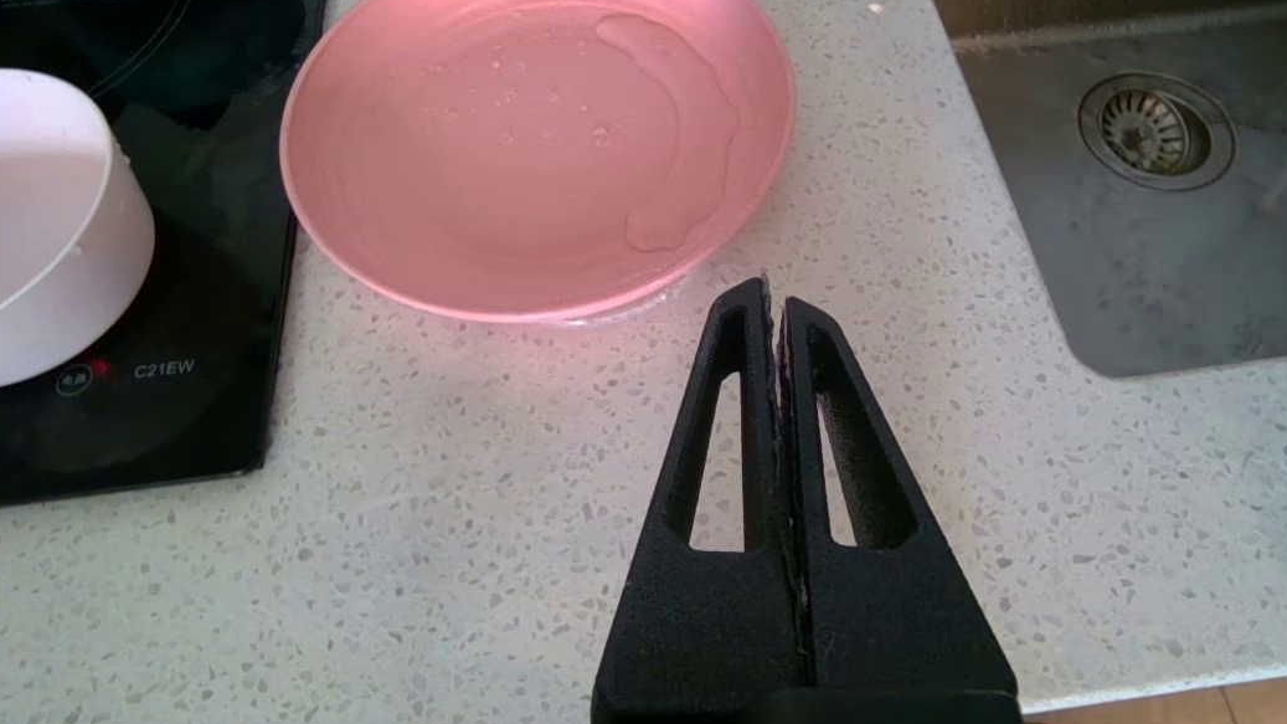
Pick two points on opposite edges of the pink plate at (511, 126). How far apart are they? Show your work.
Physical span ~ 19.0 cm
Endpoints: (283, 126), (792, 126)
Span in pixels = 792 - 283 = 509 px
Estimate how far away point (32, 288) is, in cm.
25.9
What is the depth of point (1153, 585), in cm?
26.3
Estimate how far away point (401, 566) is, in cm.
27.7
